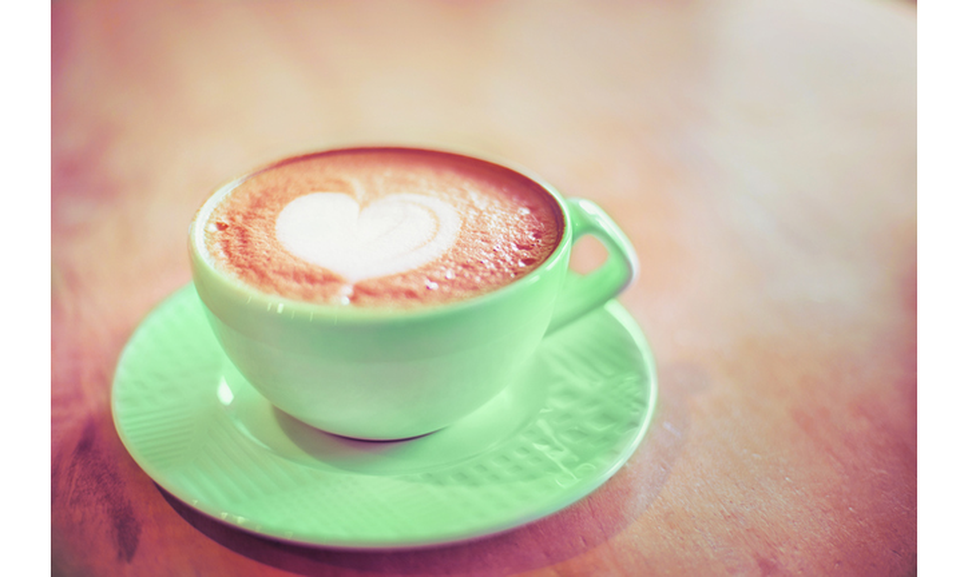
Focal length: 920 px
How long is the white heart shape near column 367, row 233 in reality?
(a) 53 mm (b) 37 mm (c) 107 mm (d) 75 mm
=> a
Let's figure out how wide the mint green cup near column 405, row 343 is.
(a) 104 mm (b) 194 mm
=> a
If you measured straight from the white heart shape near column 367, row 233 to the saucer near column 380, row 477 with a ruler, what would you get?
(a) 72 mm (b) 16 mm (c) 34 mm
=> a
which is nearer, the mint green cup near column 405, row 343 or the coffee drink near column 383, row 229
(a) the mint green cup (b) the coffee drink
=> a
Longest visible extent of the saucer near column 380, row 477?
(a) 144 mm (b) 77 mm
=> a
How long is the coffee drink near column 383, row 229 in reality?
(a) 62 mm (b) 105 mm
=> b
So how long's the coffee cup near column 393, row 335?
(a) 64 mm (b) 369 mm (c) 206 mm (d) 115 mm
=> d
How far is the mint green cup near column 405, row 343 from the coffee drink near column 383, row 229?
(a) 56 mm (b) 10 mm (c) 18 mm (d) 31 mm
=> a
